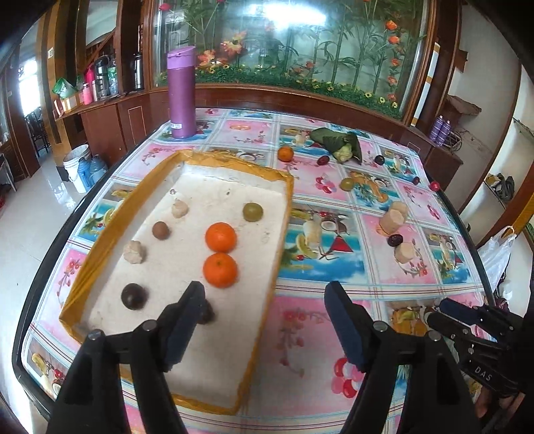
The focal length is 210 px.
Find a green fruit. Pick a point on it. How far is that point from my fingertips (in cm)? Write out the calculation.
Where the fingertips would meet: at (263, 283), depth ≈ 13.1 cm
Green fruit: at (252, 212), depth ≈ 25.6 cm
Ahead = object depth − fingertip depth = 25.6 − 13.1 = 12.5 cm
Right of the fingertips ≈ -1.4 cm
Down from the fingertips ≈ -5.7 cm
Straight-line distance = √(ahead² + right² + down²) = √(12.5² + (-1.4)² + (-5.7)²) = 13.8 cm
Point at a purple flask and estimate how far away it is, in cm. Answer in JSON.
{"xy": [181, 93], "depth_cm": 34.5}
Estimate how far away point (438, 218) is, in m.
0.34
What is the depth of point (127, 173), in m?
0.31
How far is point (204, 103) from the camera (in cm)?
108.1
